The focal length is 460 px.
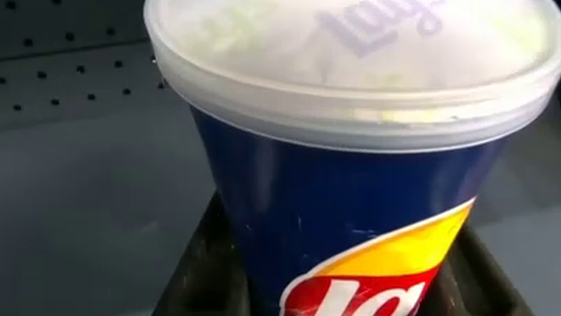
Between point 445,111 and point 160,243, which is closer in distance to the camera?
point 445,111

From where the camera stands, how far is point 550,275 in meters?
0.287

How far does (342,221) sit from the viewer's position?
0.063 meters

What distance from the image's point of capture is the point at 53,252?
27.1 cm

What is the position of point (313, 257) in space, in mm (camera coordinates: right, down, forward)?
(5, 15, 69)

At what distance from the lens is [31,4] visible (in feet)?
0.932

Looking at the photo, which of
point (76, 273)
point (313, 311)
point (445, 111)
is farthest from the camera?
point (76, 273)

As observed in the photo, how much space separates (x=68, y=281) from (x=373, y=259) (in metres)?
0.240

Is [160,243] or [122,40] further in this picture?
[122,40]

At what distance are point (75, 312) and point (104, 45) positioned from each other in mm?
171

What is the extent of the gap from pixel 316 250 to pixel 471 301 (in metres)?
0.031

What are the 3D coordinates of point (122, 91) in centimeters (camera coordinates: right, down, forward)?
(-11.2, -4.6, 34.0)

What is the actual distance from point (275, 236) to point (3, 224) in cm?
27.1

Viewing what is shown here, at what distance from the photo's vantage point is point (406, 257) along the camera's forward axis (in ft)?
0.226

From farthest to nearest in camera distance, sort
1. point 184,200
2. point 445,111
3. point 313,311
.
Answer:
point 184,200 → point 313,311 → point 445,111

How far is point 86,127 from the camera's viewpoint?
1.102 feet

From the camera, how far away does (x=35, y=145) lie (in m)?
0.324

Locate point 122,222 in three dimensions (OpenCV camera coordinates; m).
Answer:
(-0.097, 0.040, 0.287)

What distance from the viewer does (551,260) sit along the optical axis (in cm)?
29.5

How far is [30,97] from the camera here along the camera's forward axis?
1.055ft

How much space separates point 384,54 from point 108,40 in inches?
11.37

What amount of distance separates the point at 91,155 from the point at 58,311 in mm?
111

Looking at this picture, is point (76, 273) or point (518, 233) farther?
point (518, 233)
